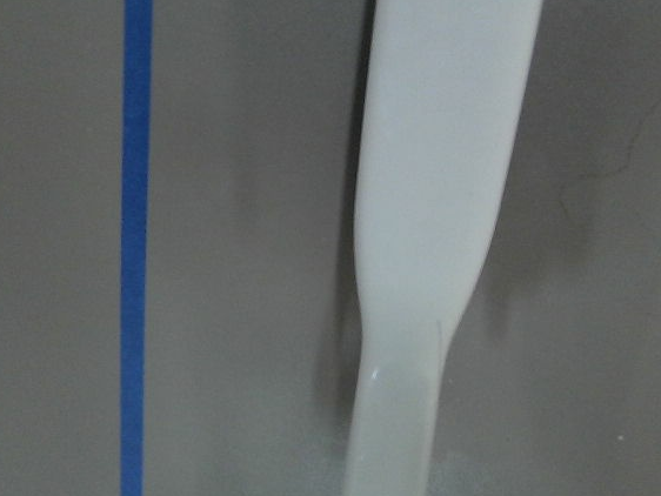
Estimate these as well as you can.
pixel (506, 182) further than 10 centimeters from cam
Yes.

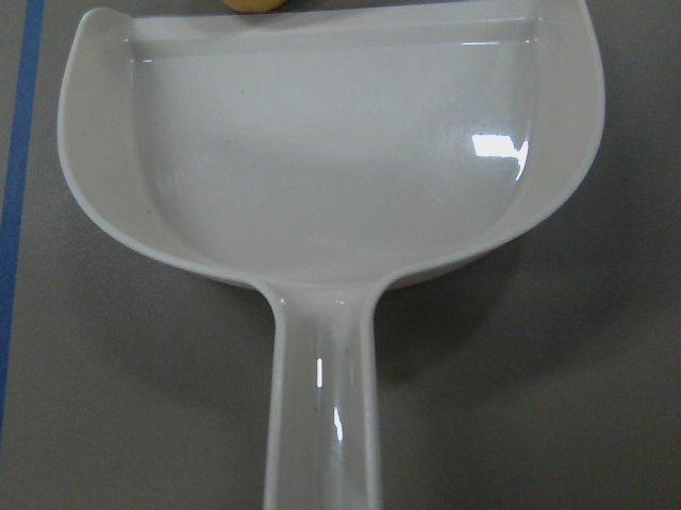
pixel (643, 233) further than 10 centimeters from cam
Yes.

